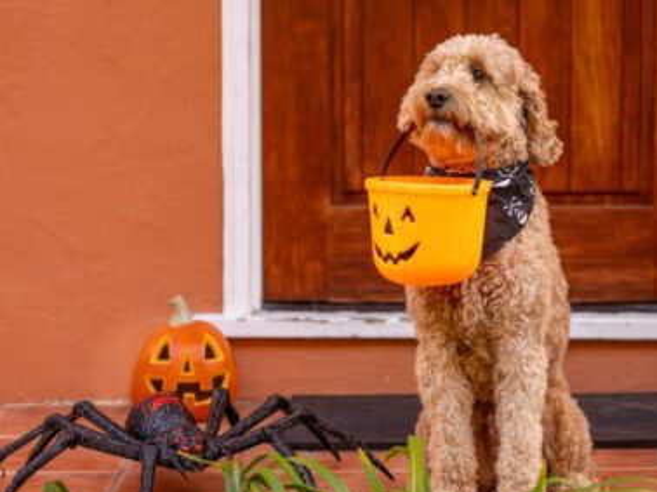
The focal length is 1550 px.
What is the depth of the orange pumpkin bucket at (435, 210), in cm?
369.5
